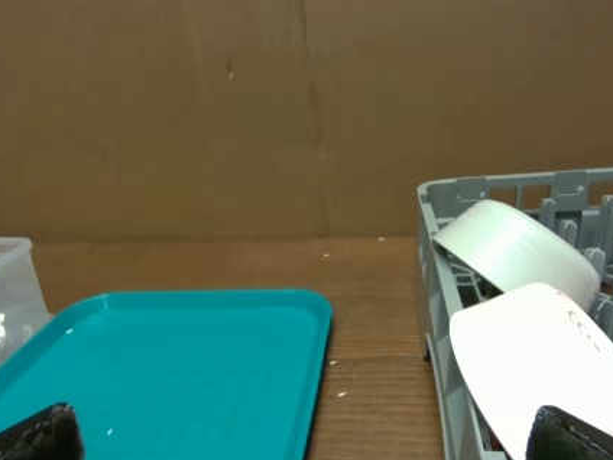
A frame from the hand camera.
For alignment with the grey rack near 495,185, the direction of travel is right.
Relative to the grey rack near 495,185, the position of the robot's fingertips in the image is lower.
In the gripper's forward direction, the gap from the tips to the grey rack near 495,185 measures 0.392 m.
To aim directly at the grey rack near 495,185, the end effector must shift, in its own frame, down.
